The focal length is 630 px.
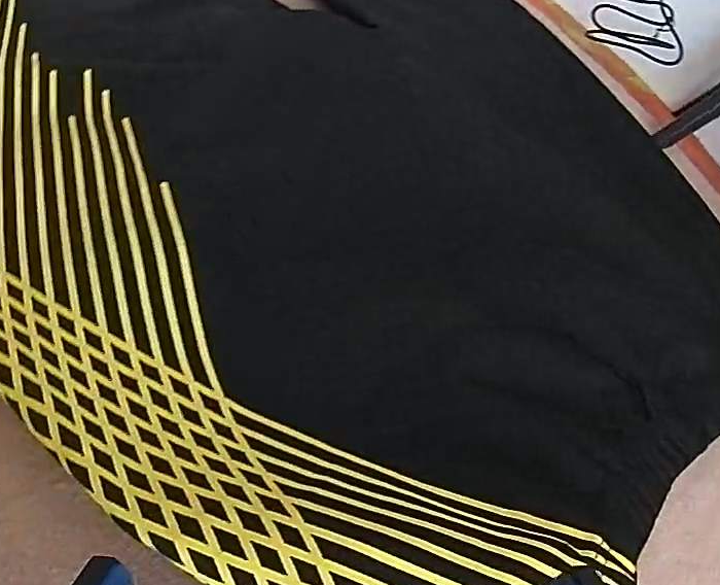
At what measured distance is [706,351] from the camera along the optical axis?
0.857 feet

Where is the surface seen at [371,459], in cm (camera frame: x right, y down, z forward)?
(0.3, 4.7, 17.4)

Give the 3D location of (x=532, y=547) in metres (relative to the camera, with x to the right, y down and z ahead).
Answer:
(0.049, 0.069, 0.160)

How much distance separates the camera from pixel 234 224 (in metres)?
0.209

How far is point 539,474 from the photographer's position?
0.610 feet

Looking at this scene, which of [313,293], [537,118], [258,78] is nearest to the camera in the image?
[313,293]

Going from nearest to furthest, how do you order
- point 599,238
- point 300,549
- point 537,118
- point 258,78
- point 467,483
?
1. point 300,549
2. point 467,483
3. point 258,78
4. point 599,238
5. point 537,118

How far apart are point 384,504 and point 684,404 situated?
0.154 meters

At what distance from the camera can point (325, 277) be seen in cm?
20.9

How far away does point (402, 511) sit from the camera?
156 millimetres

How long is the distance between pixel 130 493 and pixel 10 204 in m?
0.110

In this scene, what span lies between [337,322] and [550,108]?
0.773 ft

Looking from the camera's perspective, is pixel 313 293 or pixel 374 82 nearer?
pixel 313 293

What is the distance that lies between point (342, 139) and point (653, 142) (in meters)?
0.277

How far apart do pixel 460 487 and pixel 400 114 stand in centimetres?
17.3

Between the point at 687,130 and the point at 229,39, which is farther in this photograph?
the point at 687,130

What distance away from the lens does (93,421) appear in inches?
5.85

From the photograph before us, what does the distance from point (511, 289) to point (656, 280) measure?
0.352 feet

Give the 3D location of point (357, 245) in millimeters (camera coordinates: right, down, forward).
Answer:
(-1, -17, 224)

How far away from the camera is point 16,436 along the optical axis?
0.147 metres

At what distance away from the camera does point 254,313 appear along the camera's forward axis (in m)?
0.191

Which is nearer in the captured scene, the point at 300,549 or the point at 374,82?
the point at 300,549

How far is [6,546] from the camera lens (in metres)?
0.129
